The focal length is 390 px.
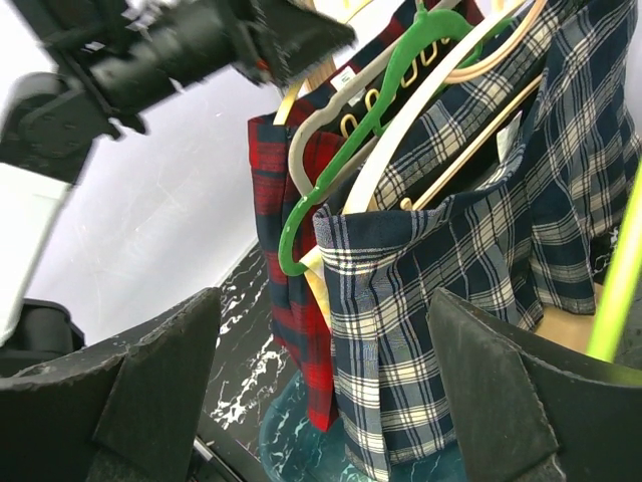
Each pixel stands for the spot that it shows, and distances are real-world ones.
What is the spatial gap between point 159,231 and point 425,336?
678mm

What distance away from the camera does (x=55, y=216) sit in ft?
1.066

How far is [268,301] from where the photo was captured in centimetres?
84.6

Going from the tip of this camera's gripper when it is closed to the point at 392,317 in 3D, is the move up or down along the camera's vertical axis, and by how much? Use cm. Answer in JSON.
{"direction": "down", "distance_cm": 4.2}

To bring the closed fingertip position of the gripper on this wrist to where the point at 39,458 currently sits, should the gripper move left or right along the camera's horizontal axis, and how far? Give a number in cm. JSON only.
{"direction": "left", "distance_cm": 4.2}

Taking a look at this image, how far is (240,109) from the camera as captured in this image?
0.921 metres

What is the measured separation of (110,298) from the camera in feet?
2.677

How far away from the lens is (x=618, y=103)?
0.447 m

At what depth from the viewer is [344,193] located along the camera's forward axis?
282 mm

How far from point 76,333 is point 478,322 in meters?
0.487

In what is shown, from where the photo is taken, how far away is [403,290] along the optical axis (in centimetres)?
32.7

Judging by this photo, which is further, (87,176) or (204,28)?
(87,176)

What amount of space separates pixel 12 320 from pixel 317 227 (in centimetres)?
30.5

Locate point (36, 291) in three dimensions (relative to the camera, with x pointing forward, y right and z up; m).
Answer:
(0.714, -0.530, -0.085)

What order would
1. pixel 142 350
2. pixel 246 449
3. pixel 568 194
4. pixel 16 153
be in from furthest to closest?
pixel 246 449 > pixel 568 194 > pixel 16 153 > pixel 142 350

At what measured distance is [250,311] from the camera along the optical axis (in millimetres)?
844

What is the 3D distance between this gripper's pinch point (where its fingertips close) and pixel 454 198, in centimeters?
15.8

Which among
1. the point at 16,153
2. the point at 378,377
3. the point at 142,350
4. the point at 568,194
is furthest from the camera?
the point at 568,194

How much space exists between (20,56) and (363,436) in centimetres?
74.8

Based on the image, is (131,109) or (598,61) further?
(598,61)

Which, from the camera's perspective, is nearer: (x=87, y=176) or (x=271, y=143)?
(x=271, y=143)

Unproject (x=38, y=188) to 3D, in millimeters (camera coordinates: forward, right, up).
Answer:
(305, -225, 45)

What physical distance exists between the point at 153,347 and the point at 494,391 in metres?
0.080

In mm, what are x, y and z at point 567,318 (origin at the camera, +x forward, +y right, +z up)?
(597, 372, -113)

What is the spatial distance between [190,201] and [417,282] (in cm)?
68.5

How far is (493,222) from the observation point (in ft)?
1.222

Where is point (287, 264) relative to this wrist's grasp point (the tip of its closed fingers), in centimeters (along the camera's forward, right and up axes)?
(18.4, -3.0, 0.3)
